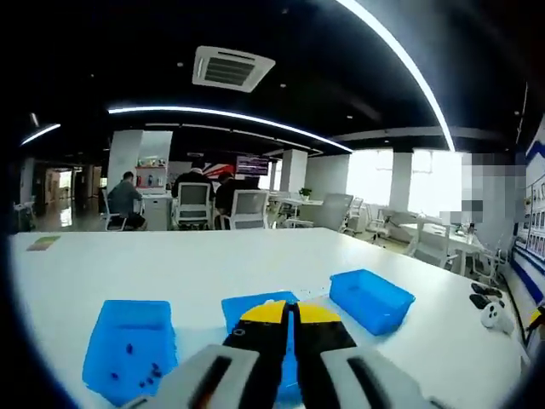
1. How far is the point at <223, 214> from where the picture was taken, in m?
About 2.208 m.
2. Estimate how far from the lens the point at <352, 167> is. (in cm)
About 495.3 cm.
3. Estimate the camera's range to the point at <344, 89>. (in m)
About 2.128 m.
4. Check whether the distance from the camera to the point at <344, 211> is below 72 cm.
No.
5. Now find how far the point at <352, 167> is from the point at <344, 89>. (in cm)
About 305.5 cm.
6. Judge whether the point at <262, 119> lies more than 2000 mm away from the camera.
Yes.
